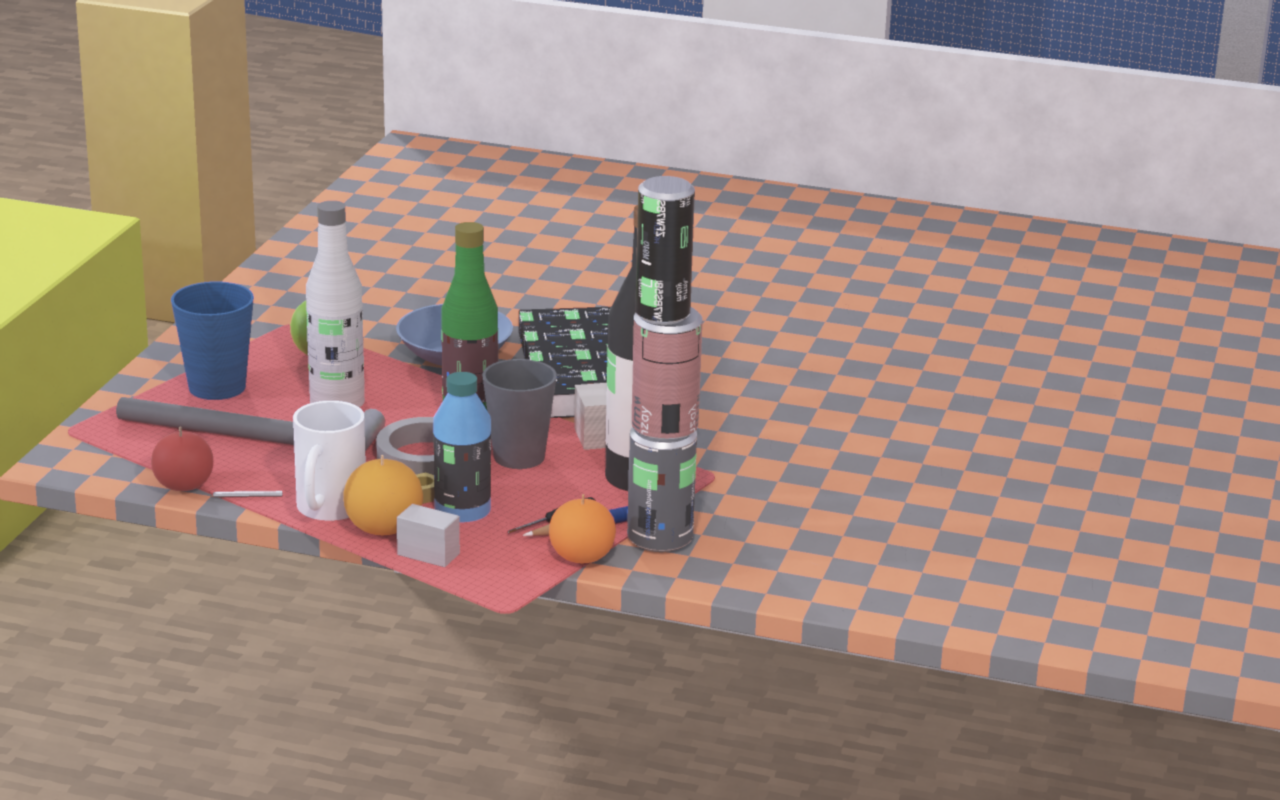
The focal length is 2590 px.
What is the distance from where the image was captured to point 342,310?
2764 millimetres

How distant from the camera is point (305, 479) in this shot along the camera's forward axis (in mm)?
2545

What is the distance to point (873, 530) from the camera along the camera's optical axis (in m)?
2.617

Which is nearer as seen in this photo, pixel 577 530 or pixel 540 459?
pixel 577 530

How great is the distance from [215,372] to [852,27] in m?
2.715

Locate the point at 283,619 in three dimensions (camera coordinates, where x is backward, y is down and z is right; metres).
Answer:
(-3.797, 0.322, -0.524)

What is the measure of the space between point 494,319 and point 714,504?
308mm

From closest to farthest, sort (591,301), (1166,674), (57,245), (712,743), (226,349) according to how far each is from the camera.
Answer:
1. (1166,674)
2. (226,349)
3. (591,301)
4. (712,743)
5. (57,245)

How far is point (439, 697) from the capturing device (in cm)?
362.1

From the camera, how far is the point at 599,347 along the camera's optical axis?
2.915m

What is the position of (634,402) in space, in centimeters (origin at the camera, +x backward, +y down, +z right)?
(-251.1, 0.2, -0.5)

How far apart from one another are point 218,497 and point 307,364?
0.320 metres

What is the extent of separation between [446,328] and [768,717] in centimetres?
108.1

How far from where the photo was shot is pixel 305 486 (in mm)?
2547

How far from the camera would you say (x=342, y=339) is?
277.9cm

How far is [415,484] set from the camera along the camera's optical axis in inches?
100.73

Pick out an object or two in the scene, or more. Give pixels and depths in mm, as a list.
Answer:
- can (664, 250): 2422 mm
- cup (214, 337): 2792 mm

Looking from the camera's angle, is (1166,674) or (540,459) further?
(540,459)
